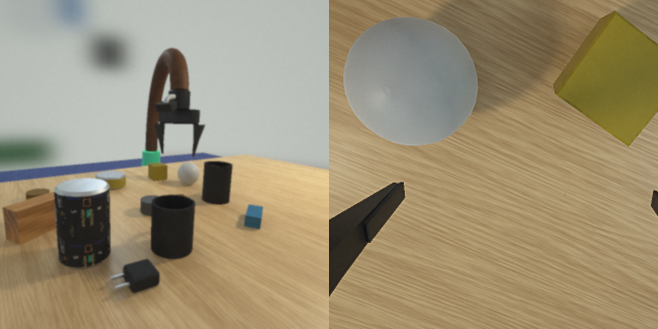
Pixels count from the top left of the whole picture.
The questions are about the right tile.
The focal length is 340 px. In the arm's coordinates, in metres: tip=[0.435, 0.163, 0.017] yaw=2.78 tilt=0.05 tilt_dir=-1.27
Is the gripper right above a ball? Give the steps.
Ball: pixel (410, 81)
Going straight down, the gripper lands at: (534, 145)
Offset right in the image ≈ -0.054 m
Offset up in the image ≈ 0.046 m
Image right, in the arm's axes = (cos(yaw), sin(yaw)) = (cos(2.78), sin(2.78)) = (-0.935, 0.354)
Image up, in the arm's axes = (-sin(yaw), cos(yaw)) = (-0.354, -0.935)
Move = offset right * image right + offset up * image up = -0.054 * (-0.935, 0.354) + 0.046 * (-0.354, -0.935) = (0.034, -0.062) m
Target = tip + move = (0.435, 0.163) + (0.034, -0.062) = (0.469, 0.101) m
Length of the move = sqrt(0.034^2 + (-0.062)^2) = 0.071 m
Lined up (within 0.02 m)? 0.071 >= 0.02, so no
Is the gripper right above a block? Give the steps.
Block: pixel (619, 78)
Going straight down, the gripper lands at: (534, 145)
Offset right in the image ≈ 0.041 m
Offset up in the image ≈ 0.049 m
Image right, in the arm's axes = (cos(yaw), sin(yaw)) = (cos(2.78), sin(2.78)) = (-0.935, 0.354)
Image up, in the arm's axes = (-sin(yaw), cos(yaw)) = (-0.354, -0.935)
Move = offset right * image right + offset up * image up = 0.041 * (-0.935, 0.354) + 0.049 * (-0.354, -0.935) = (-0.056, -0.031) m
Target = tip + move = (0.435, 0.163) + (-0.056, -0.031) = (0.379, 0.132) m
Length of the move = sqrt((-0.056)^2 + (-0.031)^2) = 0.064 m
Lined up (within 0.02 m)? 0.064 >= 0.02, so no
